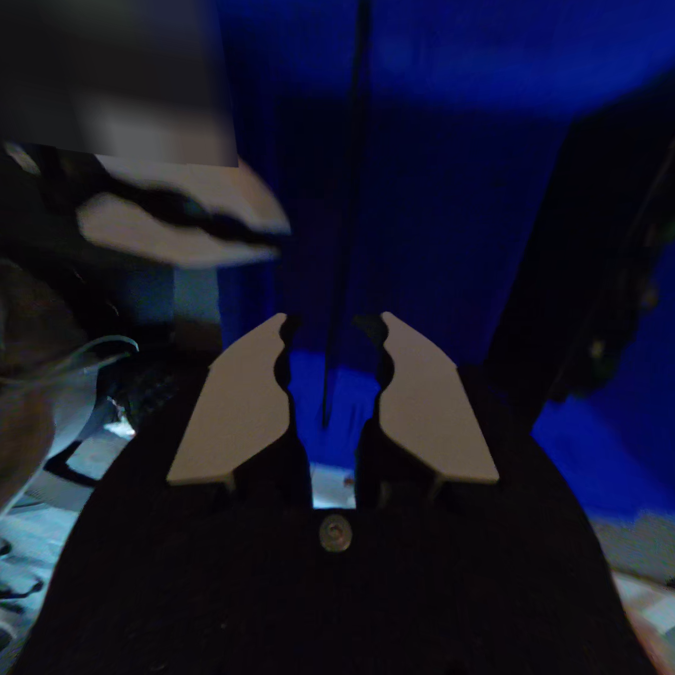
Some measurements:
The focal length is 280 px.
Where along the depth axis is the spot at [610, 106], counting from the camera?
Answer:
138mm.
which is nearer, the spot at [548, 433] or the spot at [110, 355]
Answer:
The spot at [548, 433].
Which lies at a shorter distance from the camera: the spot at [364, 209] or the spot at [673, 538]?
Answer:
The spot at [364, 209].
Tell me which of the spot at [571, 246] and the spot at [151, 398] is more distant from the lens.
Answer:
The spot at [151, 398].
